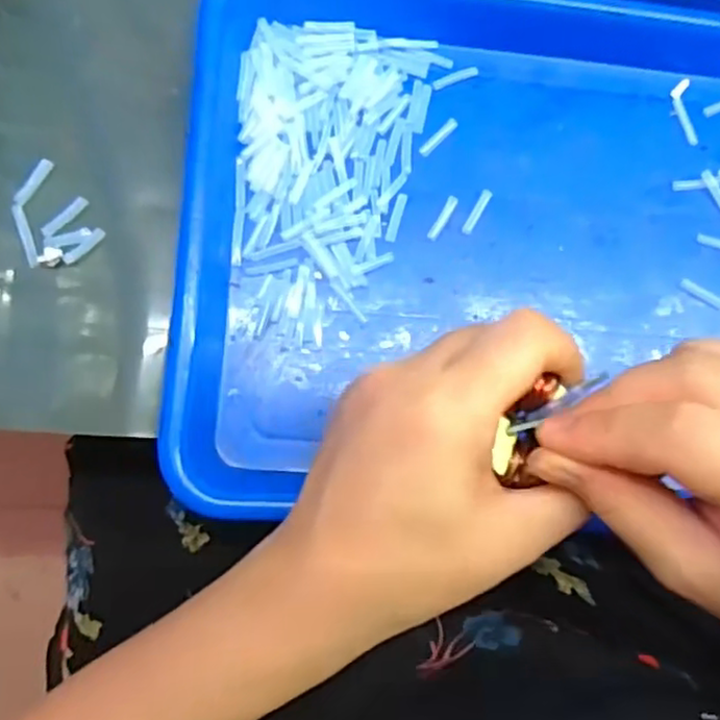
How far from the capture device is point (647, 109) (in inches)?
13.66

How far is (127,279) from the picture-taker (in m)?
0.33

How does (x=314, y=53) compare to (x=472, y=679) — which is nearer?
(x=472, y=679)

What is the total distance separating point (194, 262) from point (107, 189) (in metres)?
0.07

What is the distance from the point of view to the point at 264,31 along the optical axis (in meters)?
0.33

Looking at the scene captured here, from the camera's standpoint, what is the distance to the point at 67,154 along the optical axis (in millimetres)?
331

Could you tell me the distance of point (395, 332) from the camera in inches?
13.04

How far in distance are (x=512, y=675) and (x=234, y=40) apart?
29.4 cm

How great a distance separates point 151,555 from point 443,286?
11.46 inches

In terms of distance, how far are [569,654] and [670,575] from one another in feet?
0.31

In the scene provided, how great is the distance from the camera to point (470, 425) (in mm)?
213

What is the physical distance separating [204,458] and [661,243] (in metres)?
0.24

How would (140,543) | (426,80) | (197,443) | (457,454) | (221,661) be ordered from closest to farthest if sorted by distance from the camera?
(457,454) < (221,661) < (197,443) < (426,80) < (140,543)

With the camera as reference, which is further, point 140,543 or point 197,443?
point 140,543

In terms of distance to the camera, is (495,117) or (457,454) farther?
(495,117)

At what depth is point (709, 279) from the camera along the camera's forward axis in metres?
0.34

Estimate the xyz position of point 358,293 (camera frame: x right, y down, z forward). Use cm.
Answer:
(0.0, -3.1, 33.0)

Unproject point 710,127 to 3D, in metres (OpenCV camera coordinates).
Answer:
(0.180, -0.119, 0.348)

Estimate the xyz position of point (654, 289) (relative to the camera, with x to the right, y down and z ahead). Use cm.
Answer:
(14.8, -3.5, 34.1)

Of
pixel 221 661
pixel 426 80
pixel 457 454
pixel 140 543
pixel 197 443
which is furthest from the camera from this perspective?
pixel 140 543

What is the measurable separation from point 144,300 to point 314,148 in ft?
0.35

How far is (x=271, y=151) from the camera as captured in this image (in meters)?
0.33

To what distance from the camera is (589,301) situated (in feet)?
1.11
